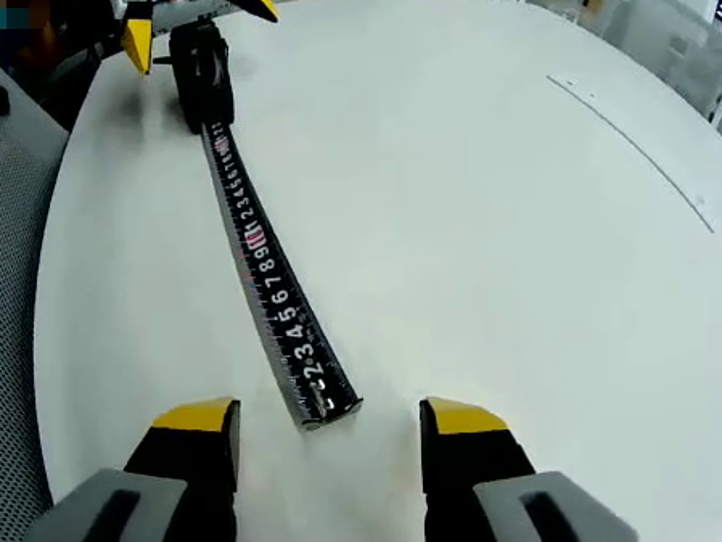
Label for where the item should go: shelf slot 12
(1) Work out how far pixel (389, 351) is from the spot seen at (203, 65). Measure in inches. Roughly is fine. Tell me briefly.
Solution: Just about 10 in.
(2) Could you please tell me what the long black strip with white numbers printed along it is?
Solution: A tape measure
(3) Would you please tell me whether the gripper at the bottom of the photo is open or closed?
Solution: The gripper is open.
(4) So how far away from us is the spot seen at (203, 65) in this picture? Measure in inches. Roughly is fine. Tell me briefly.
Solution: Close to 8 in.
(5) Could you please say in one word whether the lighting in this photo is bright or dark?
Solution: Bright
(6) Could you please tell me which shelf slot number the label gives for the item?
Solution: The label gives shelf slot 12.
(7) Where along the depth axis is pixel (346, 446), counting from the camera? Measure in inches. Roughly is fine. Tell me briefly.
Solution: 5 in, roughly.
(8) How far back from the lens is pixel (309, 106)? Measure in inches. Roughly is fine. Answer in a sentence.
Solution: I'd estimate 11 in.
